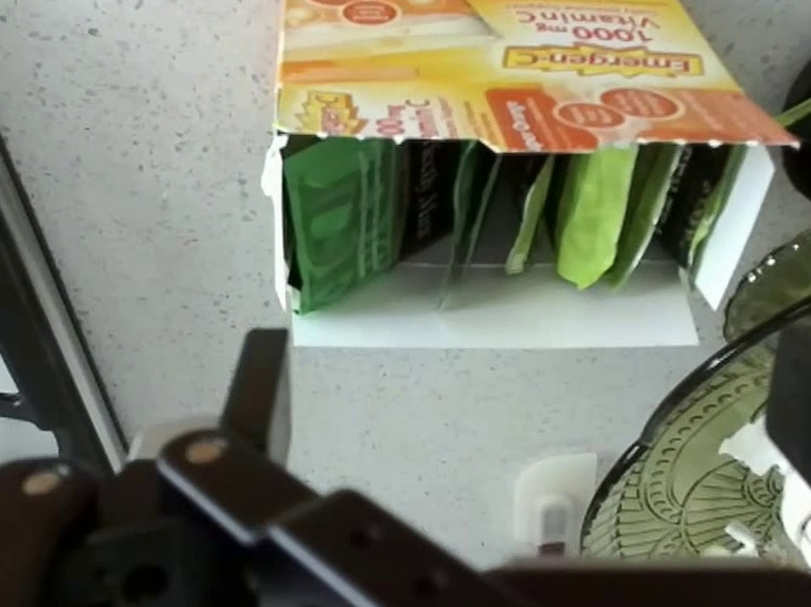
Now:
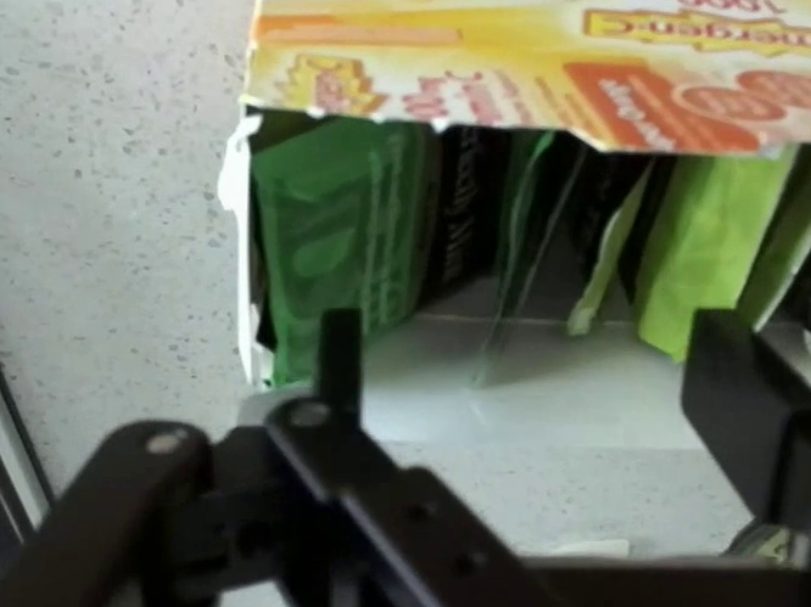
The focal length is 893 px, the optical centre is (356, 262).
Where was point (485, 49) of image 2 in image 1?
[433, 81]
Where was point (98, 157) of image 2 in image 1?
[155, 155]
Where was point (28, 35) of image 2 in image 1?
[103, 66]
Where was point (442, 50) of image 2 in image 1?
[404, 84]
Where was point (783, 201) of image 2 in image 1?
[638, 176]
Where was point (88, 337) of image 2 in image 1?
[148, 297]
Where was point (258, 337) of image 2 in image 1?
[289, 281]
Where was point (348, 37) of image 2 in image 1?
[342, 76]
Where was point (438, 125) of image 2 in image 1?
[398, 140]
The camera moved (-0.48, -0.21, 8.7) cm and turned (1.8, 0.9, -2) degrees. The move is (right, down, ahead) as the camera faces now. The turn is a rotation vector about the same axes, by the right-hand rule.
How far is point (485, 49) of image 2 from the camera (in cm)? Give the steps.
Same point in image 1: (433, 81)
Lens distortion: small
With the camera's turn undone = (433, 81) rotated by (-1.8, -0.9, 2) degrees = (424, 113)
Shift in y = 113 - 49 = 64 px
Pixels from centre = 113 - 262 = -149 px
Depth = (focal length * move down - pixels from centre * move ahead) / shift = (893 * (-0.21) - (-149) * 8.7) / 64 = (-187.53 - (-1296.3)) / 64 = 1108.77 / 64 = 17.3 cm
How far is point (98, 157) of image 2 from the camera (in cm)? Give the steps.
Same point in image 1: (155, 155)
Lens distortion: small
With the camera's turn undone = (155, 155) rotated by (-1.8, -0.9, 2) degrees = (144, 176)
Shift in x = 144 - 98 = 46 px
Pixels from centre = 144 - 356 = -212 px
Depth = (focal length * move right - pixels from centre * move ahead) / shift = (893 * (-0.48) - (-212) * 8.7) / 46 = (-428.64 - (-1844.4)) / 46 = 1415.76 / 46 = 30.8 cm
